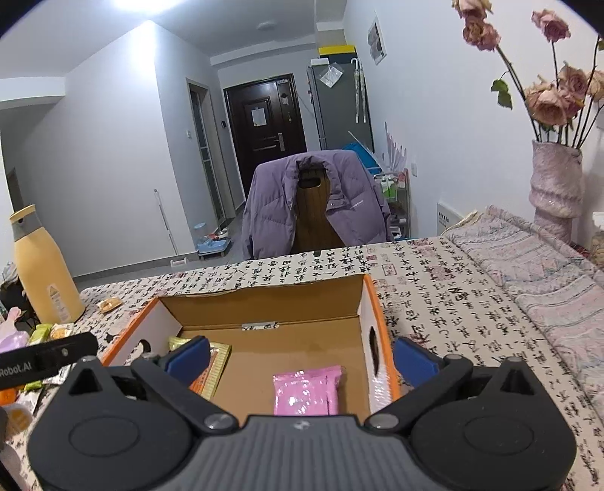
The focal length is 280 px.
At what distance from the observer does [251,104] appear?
3.967 metres

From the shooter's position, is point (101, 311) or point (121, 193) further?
point (121, 193)

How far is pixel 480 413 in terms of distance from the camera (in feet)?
0.167

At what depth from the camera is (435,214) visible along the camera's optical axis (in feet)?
4.723

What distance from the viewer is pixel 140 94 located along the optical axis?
6.579ft

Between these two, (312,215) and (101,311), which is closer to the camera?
(101,311)

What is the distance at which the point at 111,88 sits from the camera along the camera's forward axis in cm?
191.8

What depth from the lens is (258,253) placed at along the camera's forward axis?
3.933ft

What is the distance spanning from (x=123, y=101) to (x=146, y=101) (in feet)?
0.962

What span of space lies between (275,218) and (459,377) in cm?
109.7

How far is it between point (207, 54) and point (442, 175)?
4.115 metres

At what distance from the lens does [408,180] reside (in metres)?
1.812

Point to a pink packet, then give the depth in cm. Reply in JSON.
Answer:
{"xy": [306, 388], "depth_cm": 27.7}

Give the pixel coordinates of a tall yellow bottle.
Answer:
(41,271)

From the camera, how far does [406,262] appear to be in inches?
20.55

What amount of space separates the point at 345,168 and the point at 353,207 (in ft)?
0.538

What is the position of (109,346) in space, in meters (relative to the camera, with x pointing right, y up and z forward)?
(-0.359, -0.136, 0.420)

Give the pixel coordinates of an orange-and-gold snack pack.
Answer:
(213, 365)

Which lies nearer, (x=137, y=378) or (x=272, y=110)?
(x=137, y=378)

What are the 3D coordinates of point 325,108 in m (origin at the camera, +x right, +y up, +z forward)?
(0.238, 1.701, 2.555)
